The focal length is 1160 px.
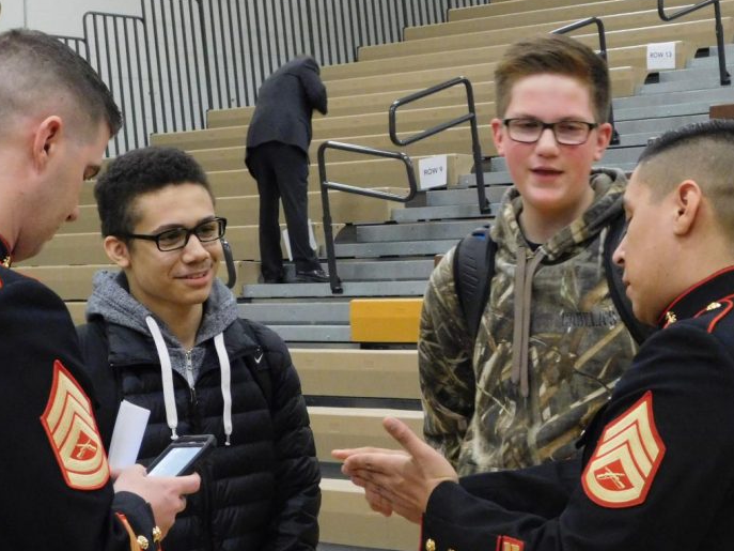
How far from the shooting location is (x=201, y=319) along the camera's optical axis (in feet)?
7.61

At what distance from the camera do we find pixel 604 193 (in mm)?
1956

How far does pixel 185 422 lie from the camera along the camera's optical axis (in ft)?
7.16

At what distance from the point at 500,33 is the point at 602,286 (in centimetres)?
859

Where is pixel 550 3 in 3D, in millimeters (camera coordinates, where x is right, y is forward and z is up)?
(1714, 10880, 2531)

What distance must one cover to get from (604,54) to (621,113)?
628 millimetres

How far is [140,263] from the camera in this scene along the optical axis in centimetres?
229

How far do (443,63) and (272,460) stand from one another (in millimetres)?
7767

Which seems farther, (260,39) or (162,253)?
(260,39)

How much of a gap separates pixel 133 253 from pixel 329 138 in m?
6.34

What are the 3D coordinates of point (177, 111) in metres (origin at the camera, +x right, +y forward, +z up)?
(-1.69, 10.44, 1.46)

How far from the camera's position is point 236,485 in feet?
7.21

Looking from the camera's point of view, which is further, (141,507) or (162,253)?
(162,253)

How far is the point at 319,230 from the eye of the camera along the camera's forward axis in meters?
7.12

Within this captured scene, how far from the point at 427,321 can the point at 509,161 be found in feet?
1.06

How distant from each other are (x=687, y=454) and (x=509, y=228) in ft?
2.41

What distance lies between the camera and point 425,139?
7907mm

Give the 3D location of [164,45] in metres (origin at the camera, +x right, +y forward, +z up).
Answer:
(-1.79, 10.33, 2.02)

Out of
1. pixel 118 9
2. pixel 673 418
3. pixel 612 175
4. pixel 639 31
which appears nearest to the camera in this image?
pixel 673 418

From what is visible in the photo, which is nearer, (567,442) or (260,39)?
(567,442)

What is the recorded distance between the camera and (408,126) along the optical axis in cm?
812

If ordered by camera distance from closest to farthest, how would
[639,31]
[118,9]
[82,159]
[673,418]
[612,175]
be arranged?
[673,418] → [82,159] → [612,175] → [639,31] → [118,9]

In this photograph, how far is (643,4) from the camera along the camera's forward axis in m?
9.87
